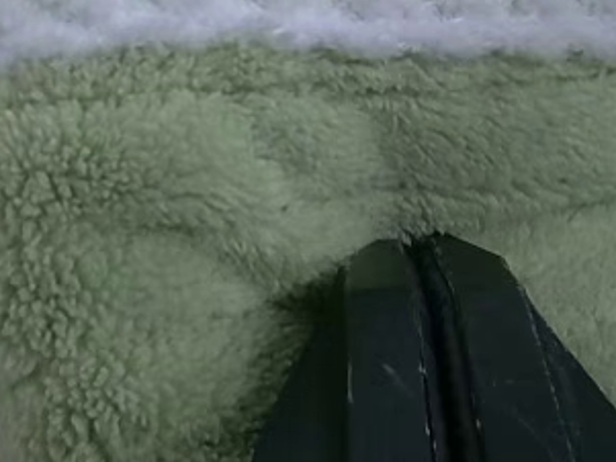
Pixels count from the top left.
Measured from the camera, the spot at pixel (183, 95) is 8.6 cm away.
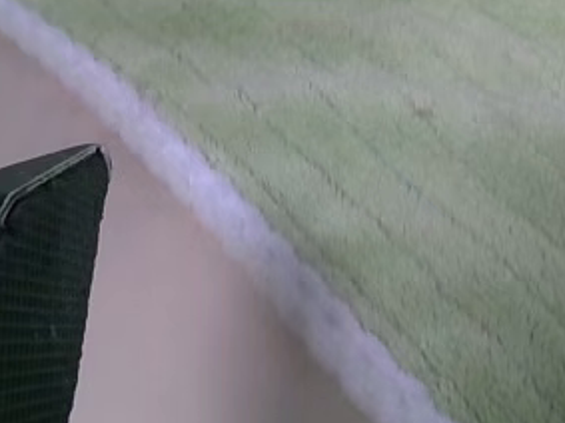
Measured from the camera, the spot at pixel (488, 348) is 13.6 cm away.
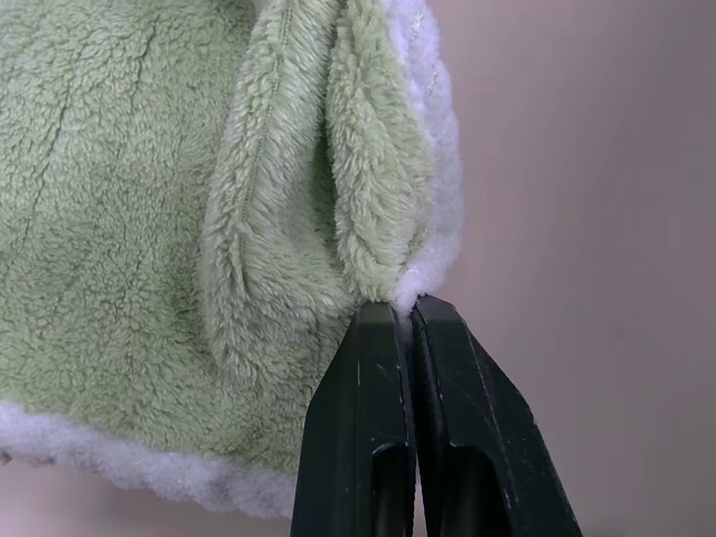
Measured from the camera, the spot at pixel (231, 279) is 8.4 cm away.
